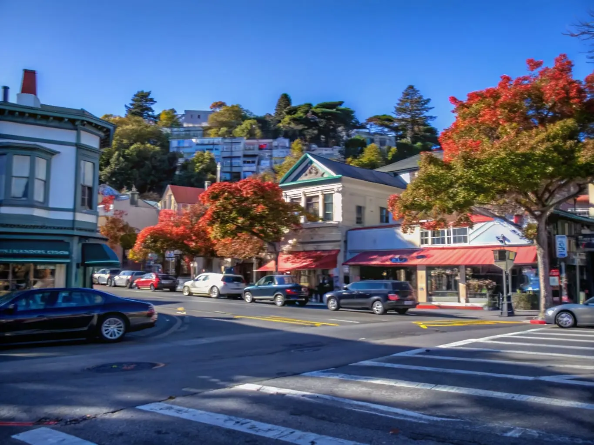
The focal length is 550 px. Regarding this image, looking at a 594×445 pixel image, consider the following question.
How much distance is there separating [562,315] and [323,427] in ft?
48.7

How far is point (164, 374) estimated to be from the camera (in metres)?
9.35

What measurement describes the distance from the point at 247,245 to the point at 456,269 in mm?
13984

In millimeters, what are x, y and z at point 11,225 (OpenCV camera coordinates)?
(-9695, 96, 18719)

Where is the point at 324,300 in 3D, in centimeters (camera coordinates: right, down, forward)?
(138, 385, 2733)

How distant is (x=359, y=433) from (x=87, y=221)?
1725cm

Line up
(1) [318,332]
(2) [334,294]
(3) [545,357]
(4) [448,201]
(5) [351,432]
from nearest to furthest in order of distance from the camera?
1. (5) [351,432]
2. (3) [545,357]
3. (1) [318,332]
4. (4) [448,201]
5. (2) [334,294]

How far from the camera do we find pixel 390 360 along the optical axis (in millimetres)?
10852

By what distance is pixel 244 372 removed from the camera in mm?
9633

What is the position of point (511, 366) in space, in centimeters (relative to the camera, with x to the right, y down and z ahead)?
(387, 261, 994)

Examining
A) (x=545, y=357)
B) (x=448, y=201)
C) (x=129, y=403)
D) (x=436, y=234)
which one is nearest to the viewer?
(x=129, y=403)

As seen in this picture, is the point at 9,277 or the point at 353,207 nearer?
the point at 9,277

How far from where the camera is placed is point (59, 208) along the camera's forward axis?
19.8m

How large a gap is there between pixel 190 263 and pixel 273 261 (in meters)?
10.2

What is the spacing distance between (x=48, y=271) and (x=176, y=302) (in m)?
9.39

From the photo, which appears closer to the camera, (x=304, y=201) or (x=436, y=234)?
(x=436, y=234)

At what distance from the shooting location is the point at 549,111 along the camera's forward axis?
22.0 metres

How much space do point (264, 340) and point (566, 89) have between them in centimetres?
1563

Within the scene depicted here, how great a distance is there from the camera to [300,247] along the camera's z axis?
1503 inches

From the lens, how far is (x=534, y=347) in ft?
42.0

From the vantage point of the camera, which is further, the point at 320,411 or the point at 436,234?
the point at 436,234

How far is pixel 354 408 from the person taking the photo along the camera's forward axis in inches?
274

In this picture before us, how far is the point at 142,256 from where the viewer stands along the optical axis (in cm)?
4366
